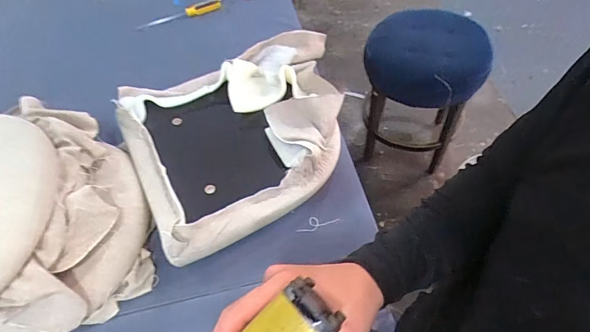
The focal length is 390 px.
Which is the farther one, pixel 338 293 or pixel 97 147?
pixel 97 147

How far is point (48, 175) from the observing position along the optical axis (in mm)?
728

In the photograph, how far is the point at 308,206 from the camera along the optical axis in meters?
0.816

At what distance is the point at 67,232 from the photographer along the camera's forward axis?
0.689 metres

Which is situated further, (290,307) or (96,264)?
(96,264)

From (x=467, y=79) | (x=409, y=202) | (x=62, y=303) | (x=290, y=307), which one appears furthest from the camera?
(x=409, y=202)

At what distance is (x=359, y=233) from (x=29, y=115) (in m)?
0.748

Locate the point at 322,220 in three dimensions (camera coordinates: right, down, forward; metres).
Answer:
(0.059, 0.117, 0.825)

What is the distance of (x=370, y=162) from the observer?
1.735 m

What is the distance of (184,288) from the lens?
30.73 inches

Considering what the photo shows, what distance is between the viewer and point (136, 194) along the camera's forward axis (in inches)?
32.87

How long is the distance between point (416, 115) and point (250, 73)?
114.3 cm

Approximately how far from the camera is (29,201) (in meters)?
0.668

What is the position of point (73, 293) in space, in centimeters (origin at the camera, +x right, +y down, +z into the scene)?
(-39.2, 22.6, 68.9)

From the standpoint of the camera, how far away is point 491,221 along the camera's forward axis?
33.4 centimetres

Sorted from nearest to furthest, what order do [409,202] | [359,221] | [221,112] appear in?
[359,221]
[221,112]
[409,202]

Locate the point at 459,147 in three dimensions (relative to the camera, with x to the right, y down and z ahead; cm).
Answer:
(70.9, -8.1, 168.0)

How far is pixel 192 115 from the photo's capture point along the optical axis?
0.947 metres

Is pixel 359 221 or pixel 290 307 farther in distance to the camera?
pixel 359 221

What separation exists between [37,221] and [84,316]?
0.663 ft

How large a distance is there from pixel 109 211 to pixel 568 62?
2.203 meters

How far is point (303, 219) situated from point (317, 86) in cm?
31.9

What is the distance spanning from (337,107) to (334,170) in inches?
5.65
